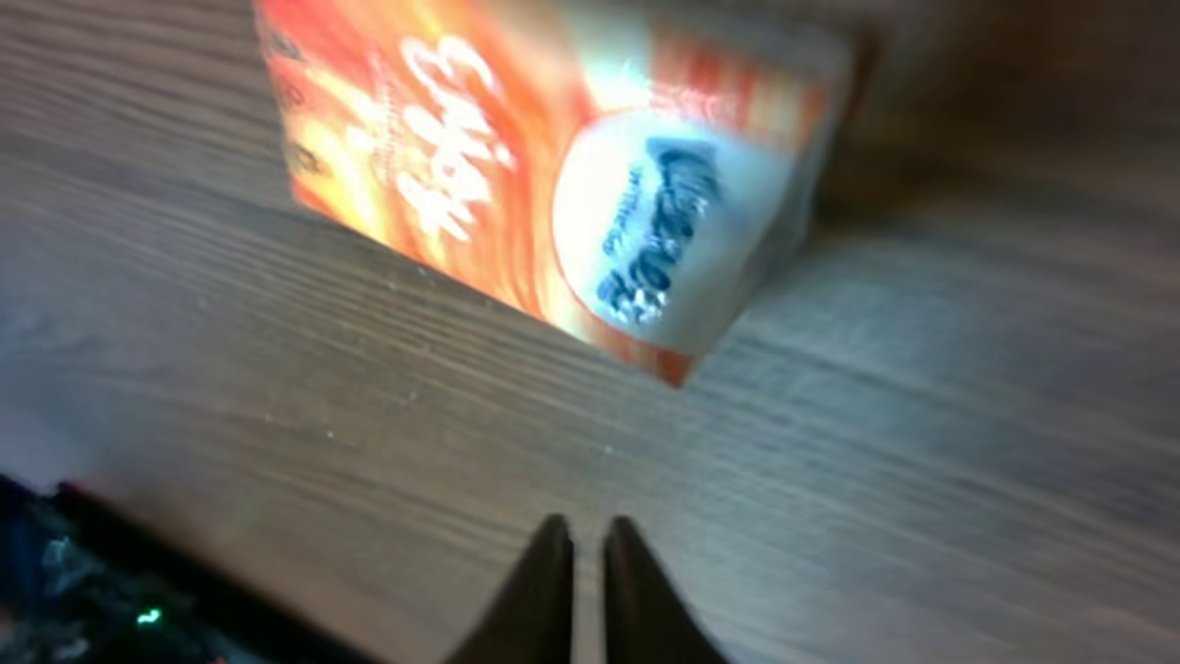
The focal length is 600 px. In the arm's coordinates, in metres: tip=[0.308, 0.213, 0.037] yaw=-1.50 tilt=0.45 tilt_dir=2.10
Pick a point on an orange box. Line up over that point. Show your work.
Orange box: pixel (552, 166)
Spot straight below the gripper: (663, 390)
Offset right in the image ≈ -0.008 m
Offset up in the image ≈ 0.058 m
Image right, in the arm's axes = (cos(yaw), sin(yaw)) = (cos(-1.50), sin(-1.50)) = (0.071, -0.997)
Image up, in the arm's axes = (-sin(yaw), cos(yaw)) = (0.997, 0.071)
Move = offset right × image right + offset up × image up = -0.008 × (0.071, -0.997) + 0.058 × (0.997, 0.071) = (0.057, 0.012) m
New position = tip + move = (0.308, 0.213) + (0.057, 0.012) = (0.365, 0.225) m
Distance to move = √(0.057² + 0.012²) = 0.058 m
Already lined up (within 0.02 m)? 0.058 ≥ 0.02, so no
